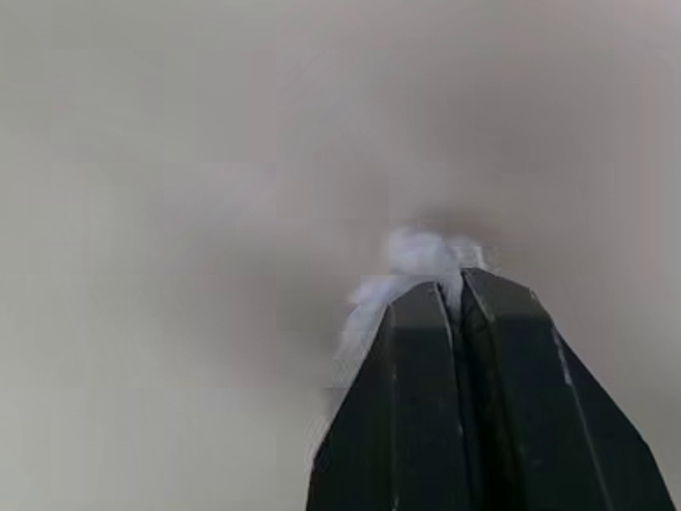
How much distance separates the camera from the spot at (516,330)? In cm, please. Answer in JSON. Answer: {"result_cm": 7.2}
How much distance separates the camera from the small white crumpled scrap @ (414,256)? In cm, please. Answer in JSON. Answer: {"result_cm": 11.8}
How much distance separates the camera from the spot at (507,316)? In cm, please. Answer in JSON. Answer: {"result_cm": 7.4}
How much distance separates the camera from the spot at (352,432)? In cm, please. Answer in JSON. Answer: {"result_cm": 6.5}
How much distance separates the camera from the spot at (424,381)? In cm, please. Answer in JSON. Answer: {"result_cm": 6.7}
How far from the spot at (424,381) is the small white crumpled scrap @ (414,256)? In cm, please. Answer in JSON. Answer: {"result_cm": 5.3}
